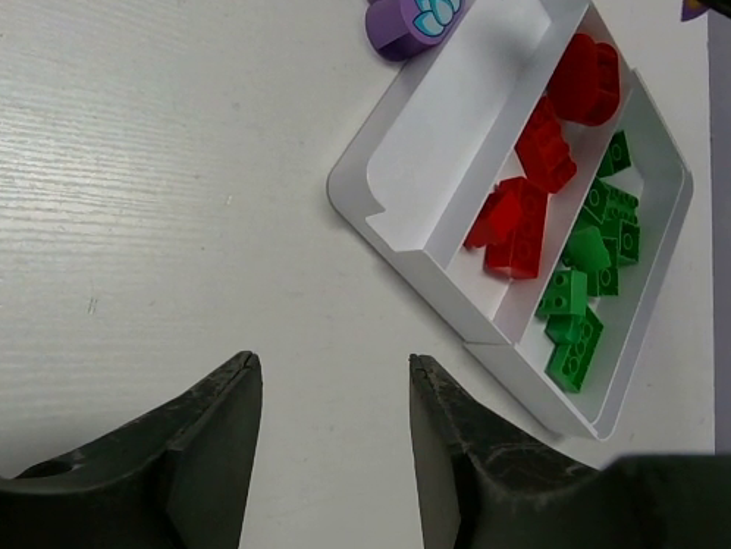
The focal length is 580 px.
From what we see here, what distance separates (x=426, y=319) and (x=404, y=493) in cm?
11.0

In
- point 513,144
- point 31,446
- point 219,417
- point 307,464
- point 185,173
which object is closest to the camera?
point 219,417

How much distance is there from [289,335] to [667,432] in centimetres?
44.6

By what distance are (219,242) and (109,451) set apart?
212 mm

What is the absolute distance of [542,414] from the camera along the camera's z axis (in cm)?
41.9

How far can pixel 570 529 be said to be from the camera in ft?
0.148

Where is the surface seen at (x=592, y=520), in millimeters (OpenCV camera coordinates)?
(17, 18, 42)

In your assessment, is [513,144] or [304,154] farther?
[513,144]

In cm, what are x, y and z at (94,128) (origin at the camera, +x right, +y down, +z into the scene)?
(-11.9, -6.4, 25.3)

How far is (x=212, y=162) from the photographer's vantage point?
28.6 cm

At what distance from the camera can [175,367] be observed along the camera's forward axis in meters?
0.269

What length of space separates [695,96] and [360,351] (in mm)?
524

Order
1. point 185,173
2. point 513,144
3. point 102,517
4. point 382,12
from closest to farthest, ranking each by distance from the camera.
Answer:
point 102,517 < point 185,173 < point 382,12 < point 513,144

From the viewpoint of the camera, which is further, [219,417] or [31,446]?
[31,446]

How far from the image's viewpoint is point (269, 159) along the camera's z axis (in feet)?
1.003

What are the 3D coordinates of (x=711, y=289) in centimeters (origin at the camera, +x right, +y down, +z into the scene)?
(38.5, 1.8, 64.4)

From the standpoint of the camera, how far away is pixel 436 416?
100 millimetres

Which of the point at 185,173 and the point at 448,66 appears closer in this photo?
the point at 185,173

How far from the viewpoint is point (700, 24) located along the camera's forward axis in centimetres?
65.2

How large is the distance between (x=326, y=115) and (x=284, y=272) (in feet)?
0.309

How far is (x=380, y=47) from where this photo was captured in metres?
0.351

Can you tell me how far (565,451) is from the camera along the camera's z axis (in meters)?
0.458

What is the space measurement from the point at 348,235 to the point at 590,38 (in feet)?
0.820
